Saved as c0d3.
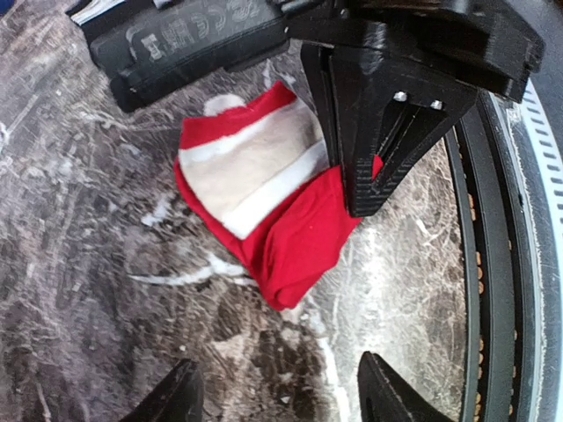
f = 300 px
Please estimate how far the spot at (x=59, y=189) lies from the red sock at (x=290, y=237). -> 15.1 cm
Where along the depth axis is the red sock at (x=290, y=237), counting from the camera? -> 11.9 cm
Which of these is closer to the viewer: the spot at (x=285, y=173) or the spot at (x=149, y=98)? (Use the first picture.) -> the spot at (x=149, y=98)
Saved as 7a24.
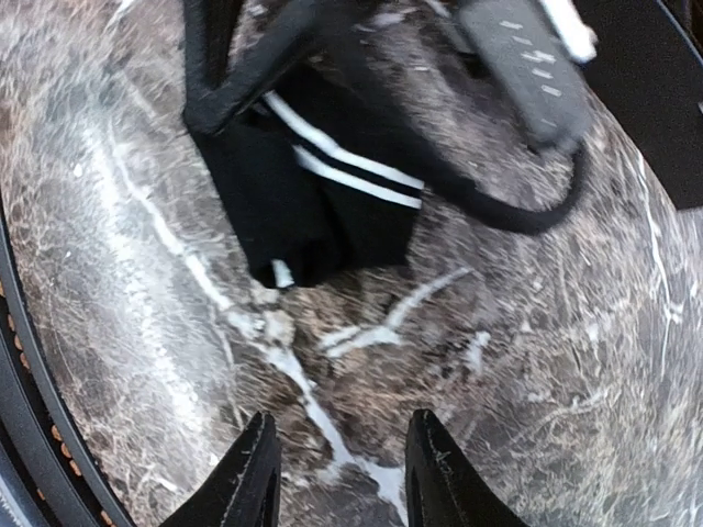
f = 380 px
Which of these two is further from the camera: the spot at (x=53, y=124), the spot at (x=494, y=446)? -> the spot at (x=494, y=446)
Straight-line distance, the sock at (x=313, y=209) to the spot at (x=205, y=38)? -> 7.2 cm
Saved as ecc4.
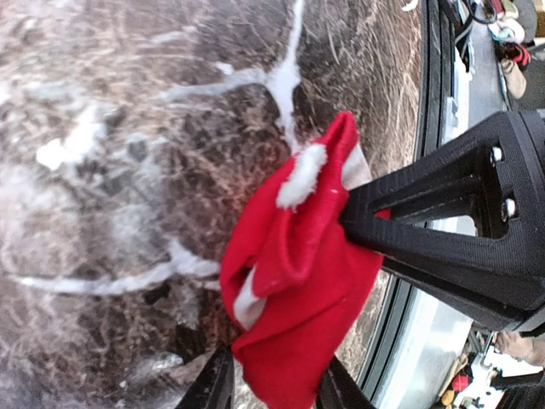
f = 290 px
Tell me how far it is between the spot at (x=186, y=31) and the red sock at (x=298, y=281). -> 7.6 cm
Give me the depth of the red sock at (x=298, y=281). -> 7.3 cm
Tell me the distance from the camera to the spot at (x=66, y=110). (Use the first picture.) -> 17.9 cm
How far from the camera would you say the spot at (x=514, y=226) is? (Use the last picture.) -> 6.1 cm
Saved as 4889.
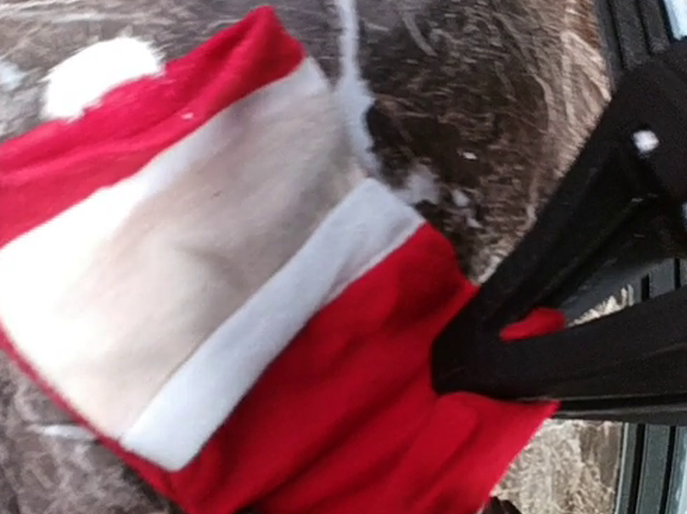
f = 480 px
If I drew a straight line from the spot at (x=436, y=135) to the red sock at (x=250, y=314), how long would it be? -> 6.9 cm
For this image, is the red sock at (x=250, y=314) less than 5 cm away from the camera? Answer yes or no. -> no
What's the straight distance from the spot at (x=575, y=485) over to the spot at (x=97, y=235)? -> 16.0 cm
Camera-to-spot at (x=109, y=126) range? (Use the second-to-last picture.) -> 6.4 cm
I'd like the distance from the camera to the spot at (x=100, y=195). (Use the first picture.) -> 15.8 cm
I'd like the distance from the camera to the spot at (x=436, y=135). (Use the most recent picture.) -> 12.5 cm
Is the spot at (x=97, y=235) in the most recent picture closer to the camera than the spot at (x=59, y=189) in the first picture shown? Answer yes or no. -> yes
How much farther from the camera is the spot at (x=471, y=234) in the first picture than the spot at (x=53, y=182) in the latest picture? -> 7.0 cm
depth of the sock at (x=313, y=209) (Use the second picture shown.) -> 13.5 cm
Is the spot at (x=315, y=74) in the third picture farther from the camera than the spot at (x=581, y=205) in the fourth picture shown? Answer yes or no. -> yes
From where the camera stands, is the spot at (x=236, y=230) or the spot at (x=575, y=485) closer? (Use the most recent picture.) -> the spot at (x=236, y=230)
